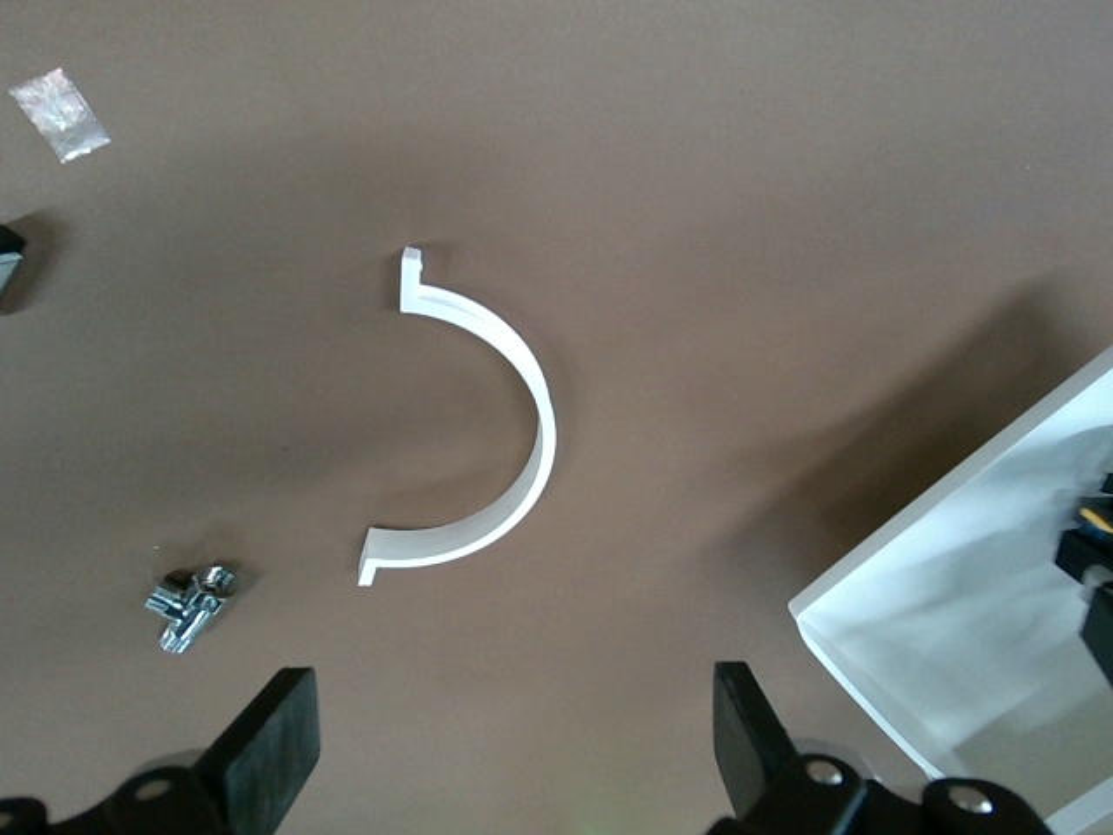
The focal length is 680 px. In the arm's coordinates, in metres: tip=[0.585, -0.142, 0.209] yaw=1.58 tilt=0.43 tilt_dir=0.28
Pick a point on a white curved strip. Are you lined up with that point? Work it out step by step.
White curved strip: pixel (546, 435)
Spot straight below the gripper: (489, 346)
Offset right in the picture ≈ 0.027 m
Offset up in the picture ≈ -0.045 m
Picture right, in the arm's axes = (cos(yaw), sin(yaw)) = (cos(1.58), sin(1.58)) = (-0.009, 1.000)
Picture up, in the arm's axes = (-sin(yaw), cos(yaw)) = (-1.000, -0.009)
Move = offset right · picture right + offset up · picture up = 0.027 · (-0.009, 1.000) + (-0.045) · (-1.000, -0.009) = (0.045, 0.027) m
Target = tip + move = (0.585, -0.142) + (0.045, 0.027) = (0.630, -0.115) m
Distance to move = √(0.045² + 0.027²) = 0.052 m
Lined up (within 0.02 m)? 0.052 ≥ 0.02, so no
